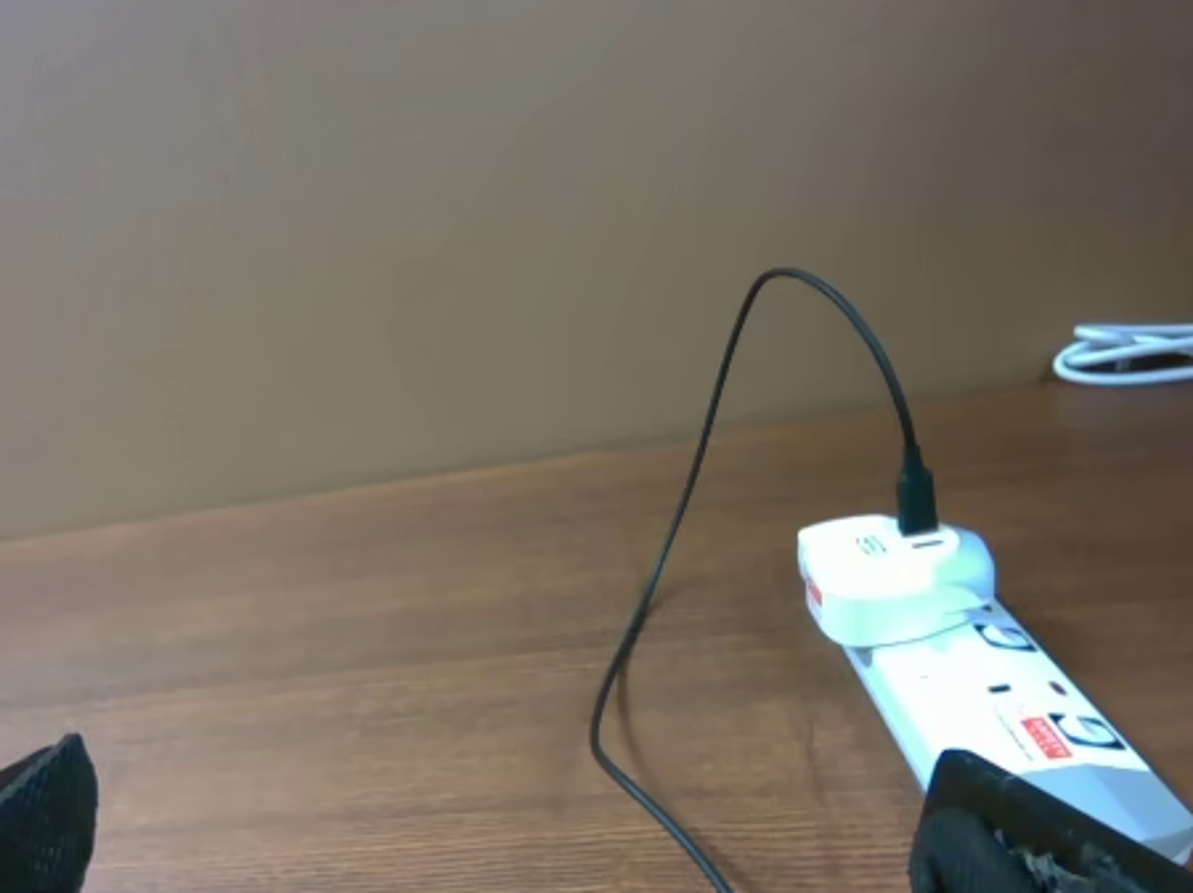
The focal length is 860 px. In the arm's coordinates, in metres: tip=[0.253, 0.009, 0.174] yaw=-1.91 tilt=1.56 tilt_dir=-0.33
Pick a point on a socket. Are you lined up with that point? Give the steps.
Socket: pixel (984, 692)
Spot straight below the gripper: below the image
Error right in the image ≈ 0.142 m
Error up in the image ≈ 0.176 m
Image right, in the arm's axes = (cos(yaw), sin(yaw)) = (cos(-1.91), sin(-1.91)) = (-0.333, -0.943)
Image up, in the arm's axes = (-sin(yaw), cos(yaw)) = (0.943, -0.333)
Move = error right × image right + error up × image up = 0.142 × (-0.333, -0.943) + 0.176 × (0.943, -0.333) = (0.119, -0.193) m
Goal = tip + move = (0.253, 0.009) + (0.119, -0.193) = (0.372, -0.184) m
Distance to move = √(0.119² + (-0.193)²) = 0.227 m
Lined up (within 0.02 m)? 0.227 ≥ 0.02, so no
